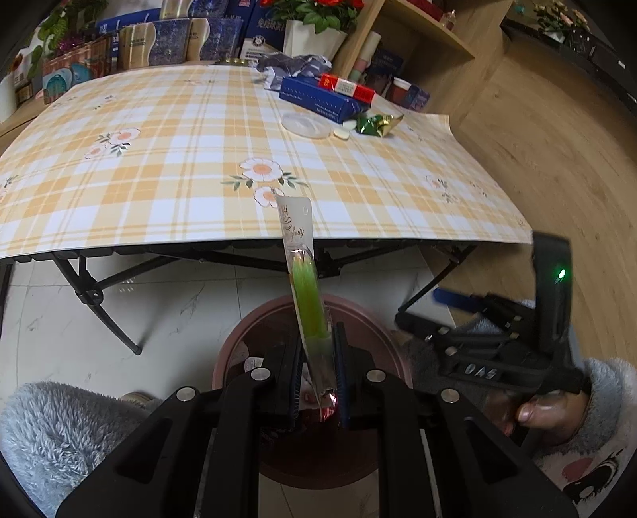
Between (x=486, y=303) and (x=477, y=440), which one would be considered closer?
(x=477, y=440)

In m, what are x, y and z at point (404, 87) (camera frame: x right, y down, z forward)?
(0.300, -0.607, 0.638)

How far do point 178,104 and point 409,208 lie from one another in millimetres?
338

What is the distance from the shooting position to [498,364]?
0.386 feet

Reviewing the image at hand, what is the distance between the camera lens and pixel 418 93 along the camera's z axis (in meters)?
0.711

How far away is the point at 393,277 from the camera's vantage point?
0.902m

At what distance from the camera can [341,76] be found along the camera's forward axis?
21.64 inches

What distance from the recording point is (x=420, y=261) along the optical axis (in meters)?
1.010

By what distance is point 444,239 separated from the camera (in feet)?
0.817

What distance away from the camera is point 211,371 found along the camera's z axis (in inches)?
20.55

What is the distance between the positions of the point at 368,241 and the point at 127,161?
0.779 feet

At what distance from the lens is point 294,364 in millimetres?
87

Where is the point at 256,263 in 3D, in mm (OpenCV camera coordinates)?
(-78, -2, 314)

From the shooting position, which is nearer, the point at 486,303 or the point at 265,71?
the point at 486,303

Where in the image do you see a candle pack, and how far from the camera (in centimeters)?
(307,295), 10.7 centimeters

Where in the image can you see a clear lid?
(305,124)

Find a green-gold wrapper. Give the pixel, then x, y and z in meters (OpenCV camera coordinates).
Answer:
(376, 124), at (0.098, -0.230, 0.345)

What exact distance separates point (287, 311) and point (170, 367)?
0.399 meters

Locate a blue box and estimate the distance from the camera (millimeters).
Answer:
(319, 98), 314 millimeters

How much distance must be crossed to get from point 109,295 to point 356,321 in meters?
0.666
